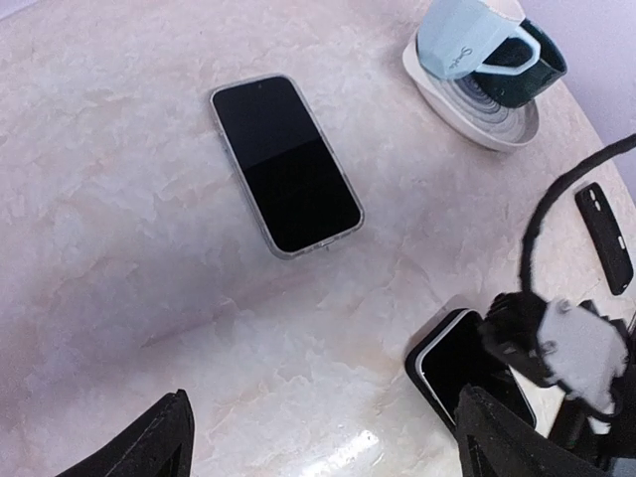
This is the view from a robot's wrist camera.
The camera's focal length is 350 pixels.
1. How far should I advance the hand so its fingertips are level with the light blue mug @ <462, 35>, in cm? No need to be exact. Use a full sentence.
Counting only the direction the gripper points, the light blue mug @ <462, 35> is ahead of the jaw tips by 26 cm.
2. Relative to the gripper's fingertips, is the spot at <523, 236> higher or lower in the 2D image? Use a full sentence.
The spot at <523, 236> is higher in the 2D image.
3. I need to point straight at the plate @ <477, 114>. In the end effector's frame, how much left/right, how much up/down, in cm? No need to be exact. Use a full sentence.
To line the gripper up with the plate @ <477, 114> in its own frame, it should move 17 cm right and 6 cm up.
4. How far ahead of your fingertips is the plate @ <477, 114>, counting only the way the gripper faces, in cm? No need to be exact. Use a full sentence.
The approach depth from the fingertips to the plate @ <477, 114> is about 30 cm.
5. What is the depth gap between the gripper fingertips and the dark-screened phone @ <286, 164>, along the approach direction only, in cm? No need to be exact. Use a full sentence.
Projected onto the approach axis, the distance from the fingertips to the dark-screened phone @ <286, 164> comes to 19 cm.
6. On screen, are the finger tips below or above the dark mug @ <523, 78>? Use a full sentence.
In the picture, the finger tips are below the dark mug @ <523, 78>.
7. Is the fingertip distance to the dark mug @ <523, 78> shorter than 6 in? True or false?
false
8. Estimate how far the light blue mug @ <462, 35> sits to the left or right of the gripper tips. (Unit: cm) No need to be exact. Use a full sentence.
Lining my fingers up with the light blue mug @ <462, 35> takes a sideways move of 13 cm right.
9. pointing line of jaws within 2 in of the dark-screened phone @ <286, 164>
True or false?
true
